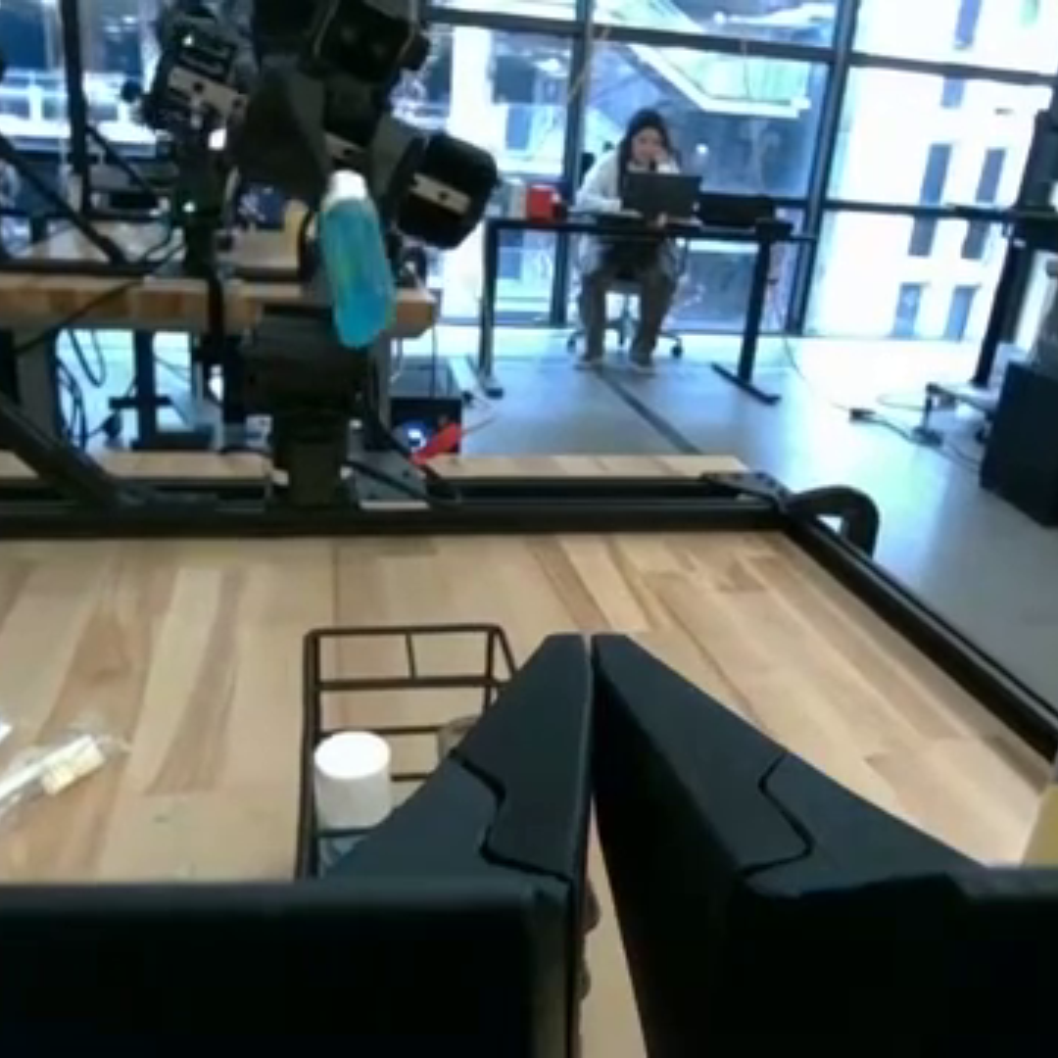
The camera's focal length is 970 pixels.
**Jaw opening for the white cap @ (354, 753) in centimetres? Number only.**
2.1

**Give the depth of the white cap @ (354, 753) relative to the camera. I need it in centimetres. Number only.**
28.1

